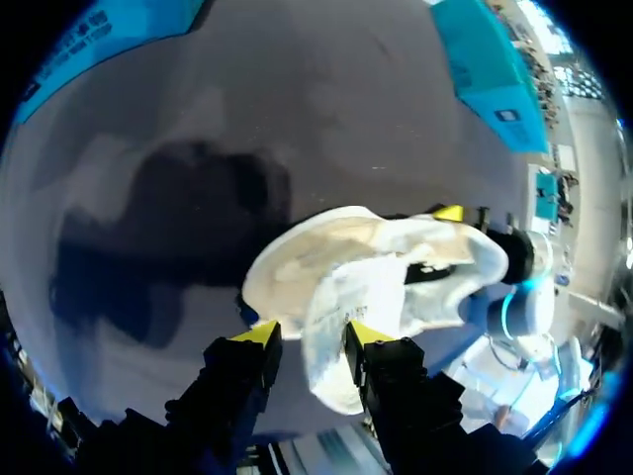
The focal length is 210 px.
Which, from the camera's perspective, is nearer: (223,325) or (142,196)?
(142,196)

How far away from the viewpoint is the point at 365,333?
9.6cm

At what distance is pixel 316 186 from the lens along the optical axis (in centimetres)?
19.2

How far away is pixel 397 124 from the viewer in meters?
0.208

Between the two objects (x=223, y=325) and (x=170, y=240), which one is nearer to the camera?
(x=170, y=240)

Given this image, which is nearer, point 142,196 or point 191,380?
point 142,196

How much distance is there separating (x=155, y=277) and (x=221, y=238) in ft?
0.258

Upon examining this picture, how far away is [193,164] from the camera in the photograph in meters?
0.148

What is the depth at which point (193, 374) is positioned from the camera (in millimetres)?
184

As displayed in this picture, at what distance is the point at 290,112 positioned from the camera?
16.6 centimetres

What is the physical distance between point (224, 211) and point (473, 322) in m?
0.618

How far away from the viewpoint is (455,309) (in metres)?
0.177

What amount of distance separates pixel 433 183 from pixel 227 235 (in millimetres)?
261

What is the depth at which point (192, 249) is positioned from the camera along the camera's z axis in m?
0.164

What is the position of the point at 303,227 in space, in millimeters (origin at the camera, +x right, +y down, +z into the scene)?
(-10, -13, 176)

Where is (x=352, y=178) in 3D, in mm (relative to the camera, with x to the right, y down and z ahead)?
(38, -65, 203)

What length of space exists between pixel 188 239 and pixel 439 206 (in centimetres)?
31.1
